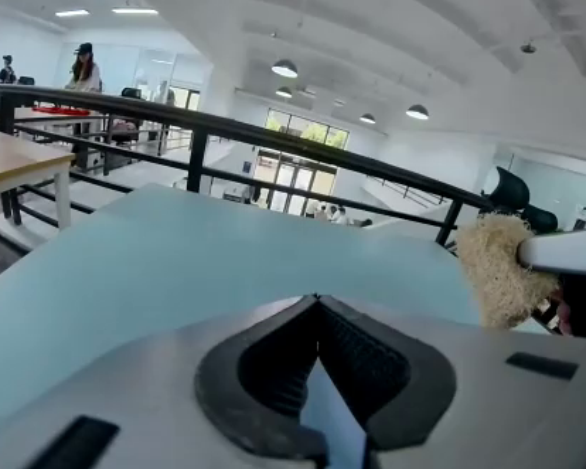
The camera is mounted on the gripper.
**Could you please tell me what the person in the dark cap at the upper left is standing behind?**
A table with something red on it

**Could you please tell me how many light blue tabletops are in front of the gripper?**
There is one light blue tabletop in front of the gripper.

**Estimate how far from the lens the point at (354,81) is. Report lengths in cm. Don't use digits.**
Five hundred centimetres.

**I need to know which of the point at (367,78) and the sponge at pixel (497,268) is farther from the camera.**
The point at (367,78).

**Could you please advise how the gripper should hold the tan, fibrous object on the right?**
Close the jaws gently around its thick, fibrous part, since it looks soft and could be squashed or shed fibres.

